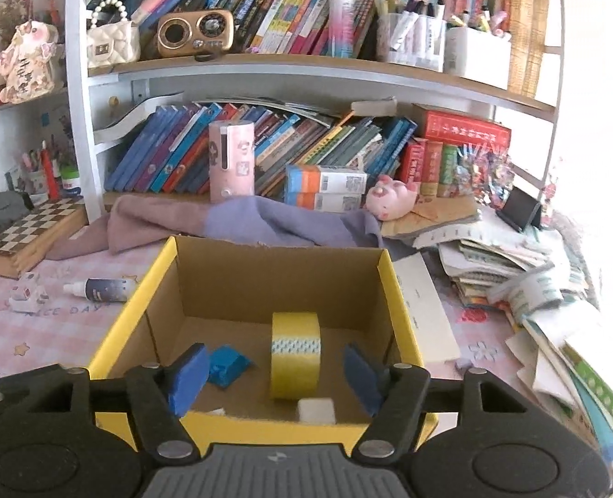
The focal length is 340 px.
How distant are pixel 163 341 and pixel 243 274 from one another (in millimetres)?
118

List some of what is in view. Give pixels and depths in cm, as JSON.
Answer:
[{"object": "white toy", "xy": [28, 295], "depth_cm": 37.7}, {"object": "yellow-rimmed cardboard box", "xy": [397, 303], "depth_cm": 30.1}, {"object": "purple cloth", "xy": [241, 225], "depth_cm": 57.6}, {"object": "small dark bottle", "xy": [101, 290], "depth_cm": 41.9}, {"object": "chessboard box", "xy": [35, 234], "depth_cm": 50.0}, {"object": "white block", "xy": [317, 411], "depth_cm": 26.1}]

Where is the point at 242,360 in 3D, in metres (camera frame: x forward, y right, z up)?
(0.350, -0.067, -0.120)

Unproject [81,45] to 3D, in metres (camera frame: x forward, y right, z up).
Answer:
(0.461, -0.412, 0.401)

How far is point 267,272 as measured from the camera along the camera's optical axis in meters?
0.38

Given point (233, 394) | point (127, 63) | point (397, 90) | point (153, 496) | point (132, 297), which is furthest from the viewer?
point (397, 90)

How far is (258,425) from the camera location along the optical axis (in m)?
0.18

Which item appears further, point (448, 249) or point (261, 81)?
point (261, 81)

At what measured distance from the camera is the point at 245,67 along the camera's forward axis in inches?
23.80

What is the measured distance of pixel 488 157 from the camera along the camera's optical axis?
0.62 m

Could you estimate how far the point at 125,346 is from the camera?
24.9cm

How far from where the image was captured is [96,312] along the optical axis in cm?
41.1

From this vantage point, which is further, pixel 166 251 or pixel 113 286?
pixel 113 286

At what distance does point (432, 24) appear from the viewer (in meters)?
0.45

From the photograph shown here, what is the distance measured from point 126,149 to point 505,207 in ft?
2.71

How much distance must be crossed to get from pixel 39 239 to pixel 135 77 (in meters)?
0.40

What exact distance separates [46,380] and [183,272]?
0.33m

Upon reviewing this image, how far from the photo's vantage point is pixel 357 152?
66.2cm
